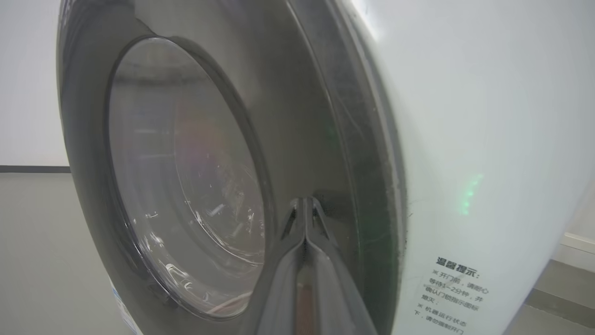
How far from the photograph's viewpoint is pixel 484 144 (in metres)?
0.111

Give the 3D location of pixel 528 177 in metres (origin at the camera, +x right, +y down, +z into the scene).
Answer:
(0.111, -0.005, 0.104)

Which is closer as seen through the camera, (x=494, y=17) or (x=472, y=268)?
(x=494, y=17)

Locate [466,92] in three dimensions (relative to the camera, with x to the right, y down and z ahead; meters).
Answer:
(0.084, -0.047, 0.110)

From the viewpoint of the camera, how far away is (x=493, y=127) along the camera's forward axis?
10.7 centimetres

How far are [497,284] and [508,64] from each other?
0.365ft

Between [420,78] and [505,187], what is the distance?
0.070 m

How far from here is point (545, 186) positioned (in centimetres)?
10.1

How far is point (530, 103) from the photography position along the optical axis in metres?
0.096

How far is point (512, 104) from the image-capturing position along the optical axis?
0.100 meters

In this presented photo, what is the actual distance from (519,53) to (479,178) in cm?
5.9

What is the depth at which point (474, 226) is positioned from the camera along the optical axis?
121 millimetres

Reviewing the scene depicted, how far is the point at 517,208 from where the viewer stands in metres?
0.110

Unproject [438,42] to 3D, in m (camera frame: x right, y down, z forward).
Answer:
(0.071, -0.072, 0.111)

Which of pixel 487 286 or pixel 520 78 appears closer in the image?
pixel 520 78

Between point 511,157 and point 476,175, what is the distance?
0.055ft

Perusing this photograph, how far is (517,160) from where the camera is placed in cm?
10.5

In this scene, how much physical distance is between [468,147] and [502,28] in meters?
0.054

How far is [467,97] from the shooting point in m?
0.110

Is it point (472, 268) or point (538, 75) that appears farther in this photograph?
point (472, 268)
